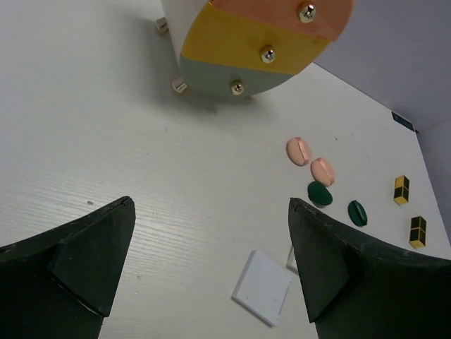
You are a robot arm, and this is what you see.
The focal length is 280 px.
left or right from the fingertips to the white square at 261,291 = right
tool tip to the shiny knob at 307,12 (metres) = 0.281
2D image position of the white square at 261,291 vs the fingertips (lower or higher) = lower
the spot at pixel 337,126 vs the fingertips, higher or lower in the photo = higher
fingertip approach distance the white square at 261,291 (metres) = 0.033
